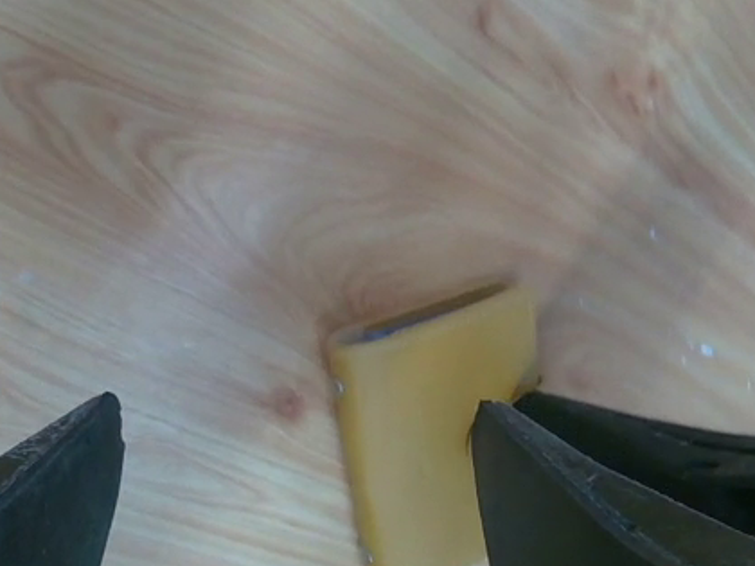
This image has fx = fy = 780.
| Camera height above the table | 225 millimetres |
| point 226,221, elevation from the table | 0 millimetres |
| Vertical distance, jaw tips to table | 100 millimetres |
